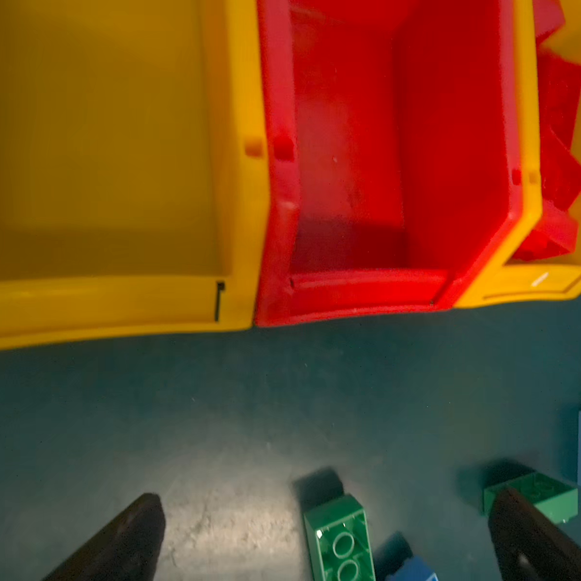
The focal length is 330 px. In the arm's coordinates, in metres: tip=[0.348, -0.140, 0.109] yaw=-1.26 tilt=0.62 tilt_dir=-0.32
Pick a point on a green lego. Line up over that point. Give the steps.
Green lego: pixel (335, 523)
Where the gripper would land: (255, 405)
Gap right in the picture ≈ 0.040 m
Gap up in the picture ≈ -0.060 m
Picture right, in the arm's axes = (cos(yaw), sin(yaw)) = (cos(-1.26), sin(-1.26)) = (0.306, -0.952)
Picture up, in the arm's axes = (-sin(yaw), cos(yaw)) = (0.952, 0.306)
Move = gap right × picture right + gap up × picture up = 0.040 × (0.306, -0.952) + (-0.060) × (0.952, 0.306) = (-0.045, -0.056) m
Goal = tip + move = (0.348, -0.140) + (-0.045, -0.056) = (0.303, -0.196) m
Length of the move = √((-0.045)² + (-0.056)²) = 0.072 m
Lined up before the move (within 0.02 m)? 0.072 ≥ 0.02, so no
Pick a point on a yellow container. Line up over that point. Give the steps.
Yellow container: pixel (67, 172)
Where the gripper would land: (255, 405)
Gap right in the picture ≈ -0.088 m
Gap up in the picture ≈ 0.110 m
Picture right, in the arm's axes = (cos(yaw), sin(yaw)) = (cos(-1.26), sin(-1.26)) = (0.306, -0.952)
Picture up, in the arm's axes = (-sin(yaw), cos(yaw)) = (0.952, 0.306)
Move = gap right × picture right + gap up × picture up = -0.088 × (0.306, -0.952) + 0.110 × (0.952, 0.306) = (0.078, 0.117) m
Goal = tip + move = (0.348, -0.140) + (0.078, 0.117) = (0.426, -0.023) m
Length of the move = √(0.078² + 0.117²) = 0.141 m
Lined up before the move (within 0.02 m)? 0.141 ≥ 0.02, so no
